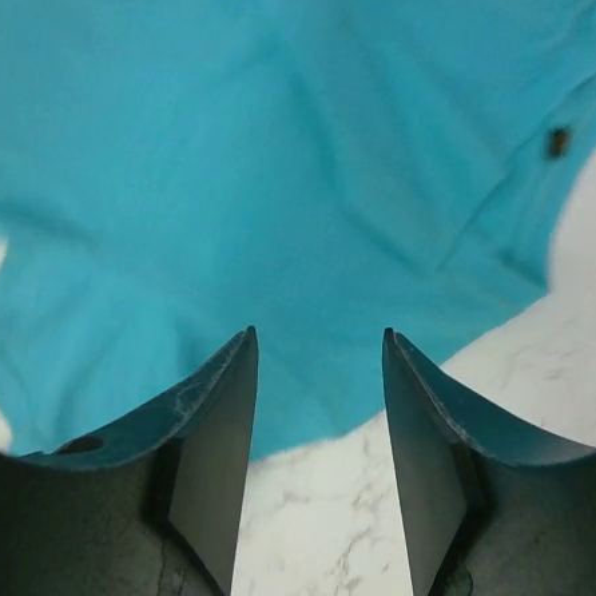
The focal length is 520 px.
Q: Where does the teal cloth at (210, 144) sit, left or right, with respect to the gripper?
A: left
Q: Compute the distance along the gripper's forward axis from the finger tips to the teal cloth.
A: 6.1 inches
